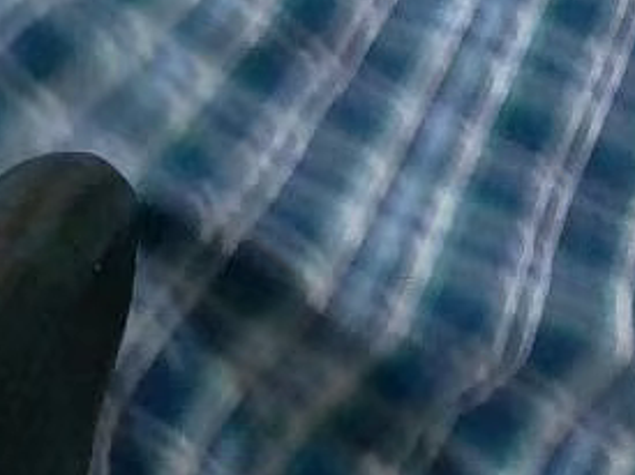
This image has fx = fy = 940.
[INFO] point (28, 171) depth: 10 cm
[INFO] point (405, 8) depth: 15 cm
[INFO] point (622, 261) depth: 14 cm
[INFO] point (248, 51) depth: 14 cm
[INFO] point (301, 197) depth: 13 cm
[INFO] point (86, 107) depth: 13 cm
[INFO] est. distance point (469, 296) to point (622, 261): 3 cm
